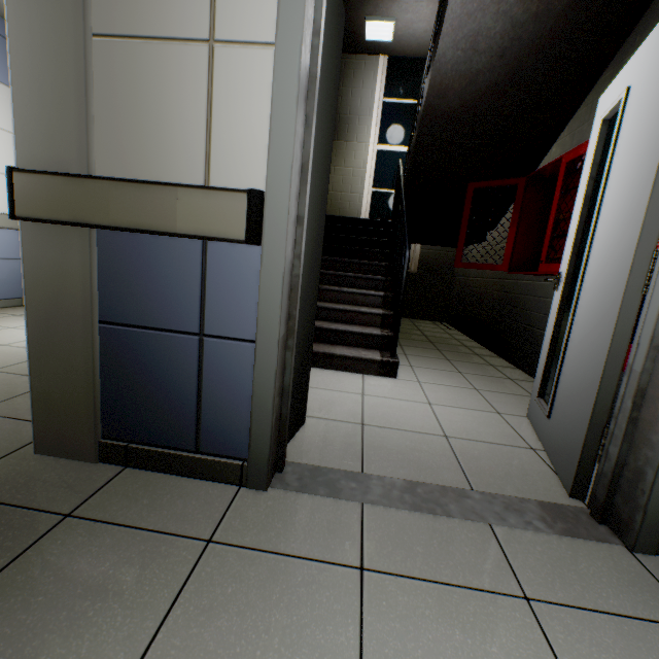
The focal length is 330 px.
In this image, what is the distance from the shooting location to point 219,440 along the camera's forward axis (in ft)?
4.43

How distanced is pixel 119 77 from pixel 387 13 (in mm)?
6318

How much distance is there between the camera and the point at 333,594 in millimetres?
946

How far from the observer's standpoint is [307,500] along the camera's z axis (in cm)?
131

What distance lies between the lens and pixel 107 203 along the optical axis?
1173 mm

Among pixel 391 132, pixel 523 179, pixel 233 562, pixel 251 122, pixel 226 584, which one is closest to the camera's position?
pixel 226 584

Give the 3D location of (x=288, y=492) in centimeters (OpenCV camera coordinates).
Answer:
(-17, 67, 135)

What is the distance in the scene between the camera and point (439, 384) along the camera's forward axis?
2.94 metres

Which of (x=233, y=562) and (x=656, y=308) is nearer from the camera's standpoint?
(x=233, y=562)

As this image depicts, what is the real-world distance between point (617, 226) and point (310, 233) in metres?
1.37

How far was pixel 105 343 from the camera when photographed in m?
1.33

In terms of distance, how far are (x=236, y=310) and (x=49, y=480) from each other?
98cm

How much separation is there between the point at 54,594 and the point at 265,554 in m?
0.55

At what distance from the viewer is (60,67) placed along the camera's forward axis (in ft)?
3.71

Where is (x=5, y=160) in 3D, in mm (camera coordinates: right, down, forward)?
(-3874, -2026, 3941)

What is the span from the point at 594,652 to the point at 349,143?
760 cm

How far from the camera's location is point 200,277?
1.24 metres

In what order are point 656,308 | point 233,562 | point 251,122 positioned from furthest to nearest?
1. point 656,308
2. point 251,122
3. point 233,562

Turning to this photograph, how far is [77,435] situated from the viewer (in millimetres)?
1382

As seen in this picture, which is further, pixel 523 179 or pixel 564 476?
pixel 523 179

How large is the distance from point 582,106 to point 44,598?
16.1ft

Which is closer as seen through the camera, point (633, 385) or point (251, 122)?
point (251, 122)

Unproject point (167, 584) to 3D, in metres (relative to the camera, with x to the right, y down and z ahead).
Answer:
(-0.46, 0.72, 0.92)
